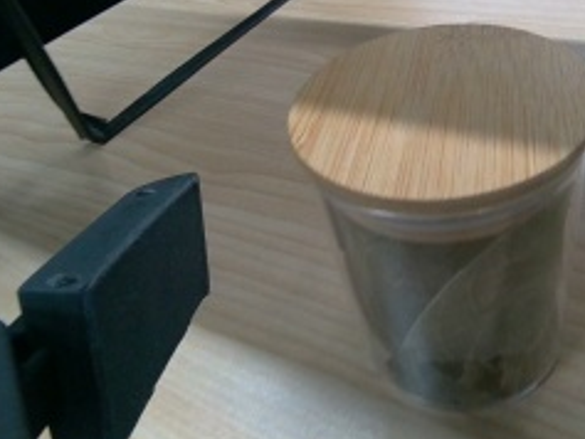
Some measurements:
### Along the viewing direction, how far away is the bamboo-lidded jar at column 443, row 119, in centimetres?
around 11.2 cm

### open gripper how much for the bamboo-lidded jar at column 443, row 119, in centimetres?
around 5.6 cm

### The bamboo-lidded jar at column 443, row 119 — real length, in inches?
around 4.0 in

